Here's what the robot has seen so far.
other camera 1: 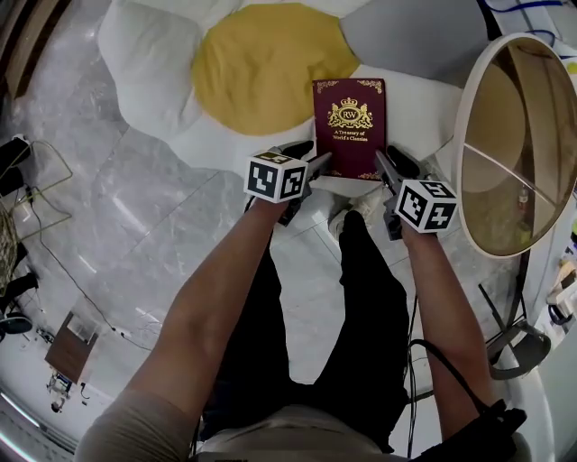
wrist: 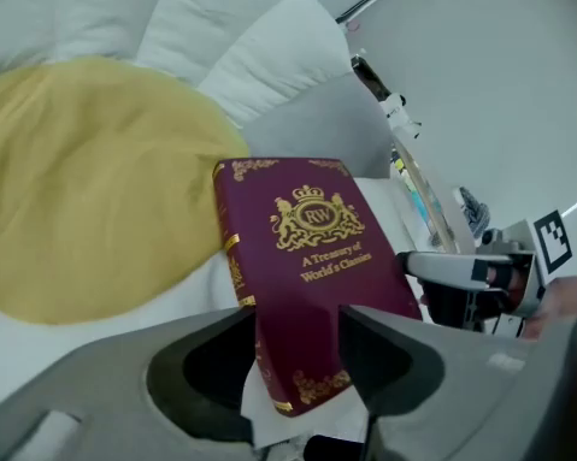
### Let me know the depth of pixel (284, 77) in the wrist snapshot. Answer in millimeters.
Around 289 mm.

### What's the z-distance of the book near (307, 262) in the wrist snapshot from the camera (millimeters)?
Around 144 mm.

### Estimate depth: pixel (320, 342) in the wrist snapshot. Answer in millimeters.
Around 128 mm.

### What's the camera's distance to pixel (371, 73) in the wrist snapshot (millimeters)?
Around 699 mm.

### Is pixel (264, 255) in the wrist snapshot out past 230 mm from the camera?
No.

